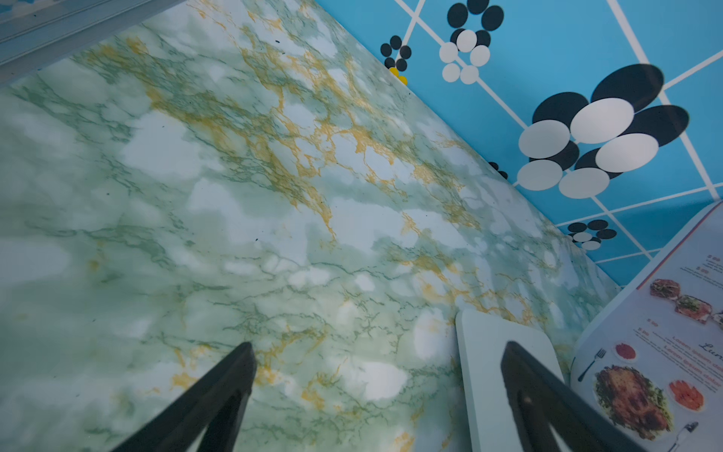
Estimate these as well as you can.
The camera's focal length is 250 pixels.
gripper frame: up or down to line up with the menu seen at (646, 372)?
Down
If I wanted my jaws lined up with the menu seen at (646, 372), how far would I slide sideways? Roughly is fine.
Right 0.27 meters
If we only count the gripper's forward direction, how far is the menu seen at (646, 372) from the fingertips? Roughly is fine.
0.10 meters
